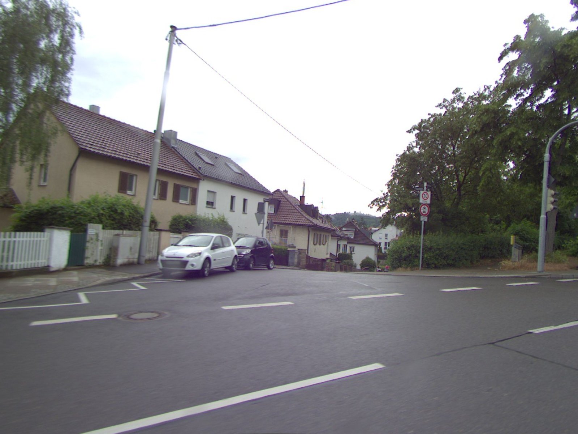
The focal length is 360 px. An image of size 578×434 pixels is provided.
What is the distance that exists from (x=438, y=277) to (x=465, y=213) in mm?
11345

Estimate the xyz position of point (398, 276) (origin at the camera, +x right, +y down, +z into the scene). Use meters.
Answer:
(3.69, 1.95, 12.17)

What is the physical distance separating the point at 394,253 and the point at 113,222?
13672 millimetres

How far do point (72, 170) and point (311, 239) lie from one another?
2452 cm

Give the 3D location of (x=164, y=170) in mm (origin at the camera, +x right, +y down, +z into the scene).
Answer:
(-7279, -2602, 20549)

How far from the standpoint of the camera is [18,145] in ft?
39.8

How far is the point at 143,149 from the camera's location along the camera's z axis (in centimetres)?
2041

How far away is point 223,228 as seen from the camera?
67.4 feet

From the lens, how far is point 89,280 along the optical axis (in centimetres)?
936

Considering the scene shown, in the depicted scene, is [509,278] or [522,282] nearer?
[522,282]

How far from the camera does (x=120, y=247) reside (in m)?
12.7

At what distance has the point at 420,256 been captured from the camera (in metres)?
18.2

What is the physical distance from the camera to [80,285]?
29.0 feet

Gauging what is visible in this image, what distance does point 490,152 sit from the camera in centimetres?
1681

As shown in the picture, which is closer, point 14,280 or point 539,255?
point 14,280

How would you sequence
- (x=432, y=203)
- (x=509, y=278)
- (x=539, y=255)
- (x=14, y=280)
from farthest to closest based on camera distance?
(x=432, y=203) → (x=539, y=255) → (x=509, y=278) → (x=14, y=280)

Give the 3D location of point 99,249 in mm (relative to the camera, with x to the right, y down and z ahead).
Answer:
(-6766, 1118, 12398)

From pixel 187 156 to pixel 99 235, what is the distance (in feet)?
41.6

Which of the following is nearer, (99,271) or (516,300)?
(516,300)

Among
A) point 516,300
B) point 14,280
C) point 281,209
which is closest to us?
point 516,300

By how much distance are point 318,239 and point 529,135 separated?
25.1m

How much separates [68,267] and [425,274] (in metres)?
12.1

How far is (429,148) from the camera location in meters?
20.3
